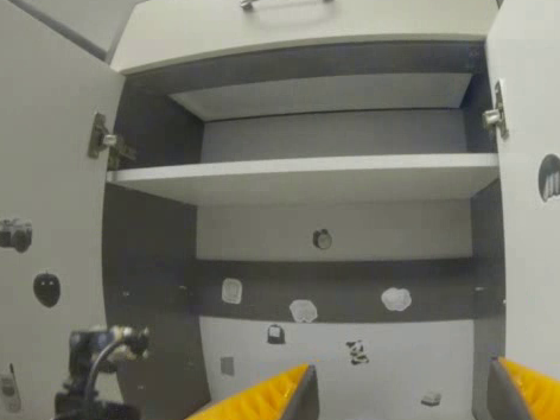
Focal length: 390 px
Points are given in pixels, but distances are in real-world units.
dist point (205, 68) to point (388, 25) ... 10.2 inches
distant one of point (145, 288), point (350, 176) ... Point (145, 288)
viewer distance to point (100, 215) ... 18.9 inches
point (538, 331) depth value ... 9.2 inches
point (388, 25) z-depth ... 15.9 inches
deeper object, point (205, 68) vs point (278, 369) ... Point (278, 369)
